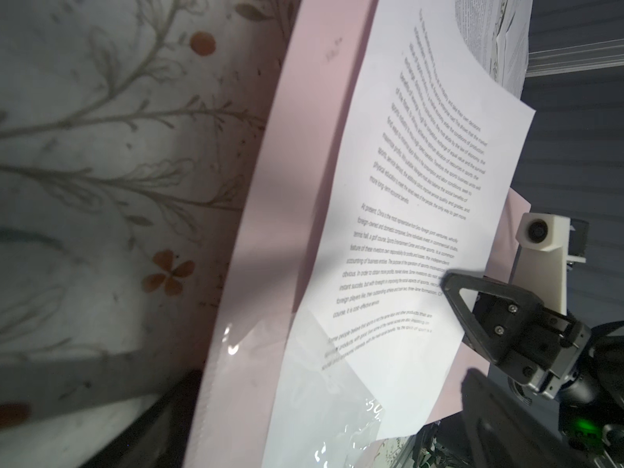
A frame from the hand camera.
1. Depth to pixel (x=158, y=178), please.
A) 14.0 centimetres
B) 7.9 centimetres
B)
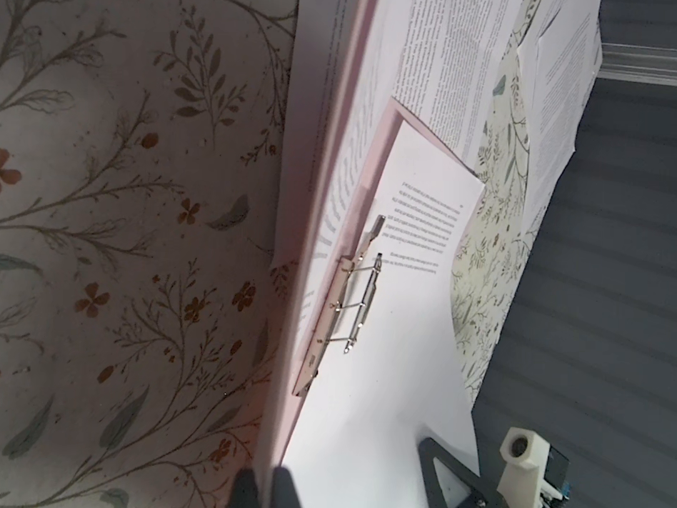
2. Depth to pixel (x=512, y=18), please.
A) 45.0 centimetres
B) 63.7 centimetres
A)
